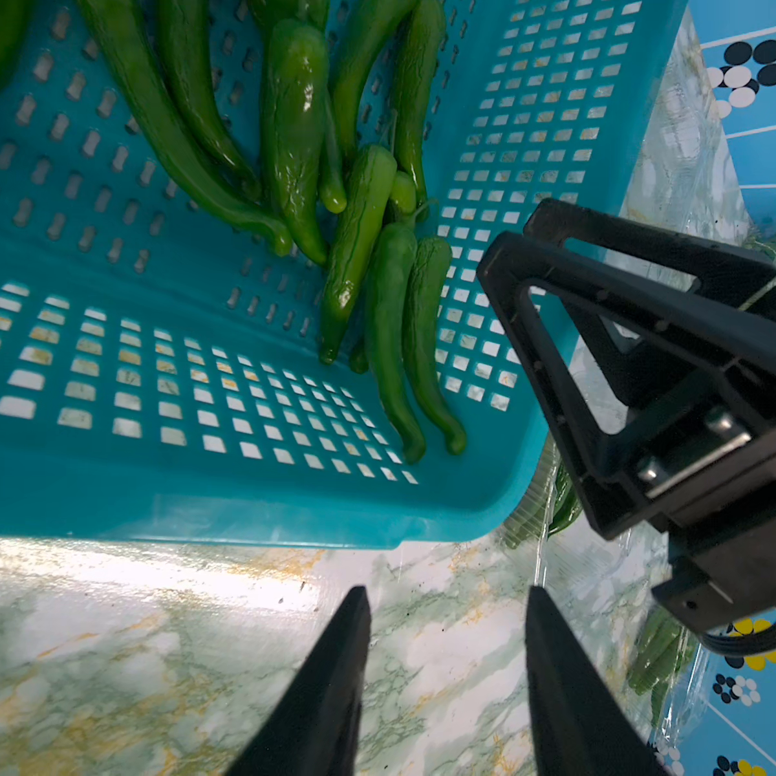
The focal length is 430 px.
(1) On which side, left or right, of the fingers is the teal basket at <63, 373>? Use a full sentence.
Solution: Measured against the claw, the teal basket at <63, 373> lies left.
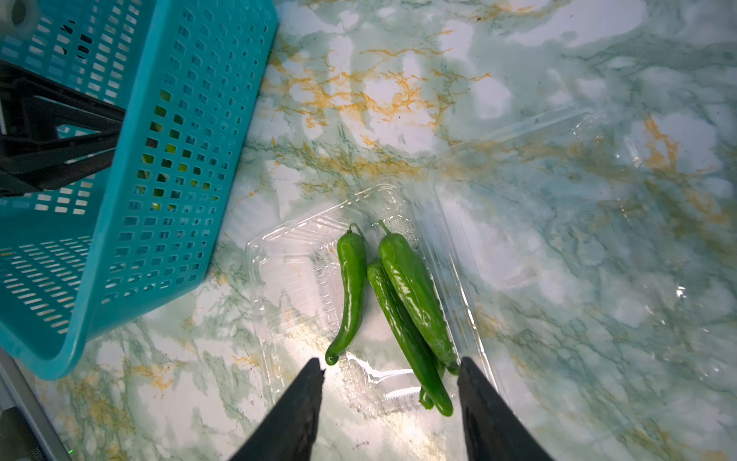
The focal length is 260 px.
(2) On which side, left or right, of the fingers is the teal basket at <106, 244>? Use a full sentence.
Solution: Measured against the claw, the teal basket at <106, 244> lies left.
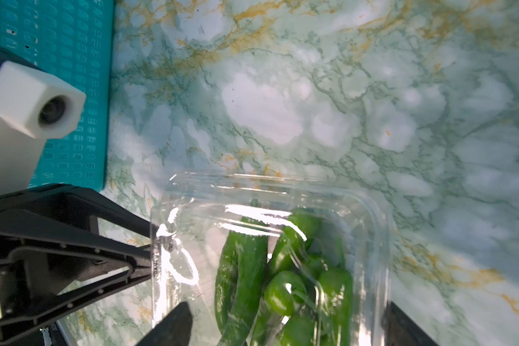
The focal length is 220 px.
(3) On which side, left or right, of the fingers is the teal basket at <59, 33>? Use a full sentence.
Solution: Measured against the claw, the teal basket at <59, 33> lies left.
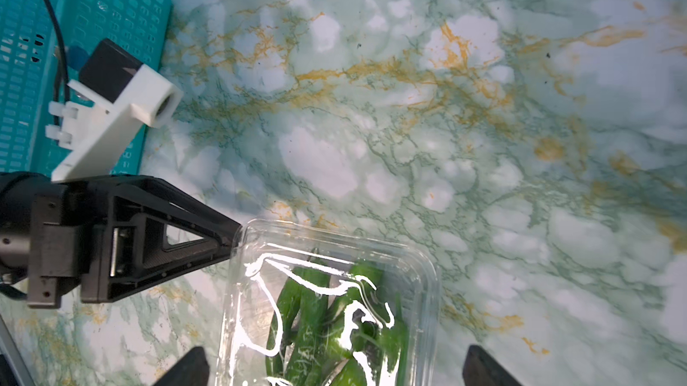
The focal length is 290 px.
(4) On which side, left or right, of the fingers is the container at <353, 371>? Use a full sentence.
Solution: Measured against the claw, the container at <353, 371> lies right.
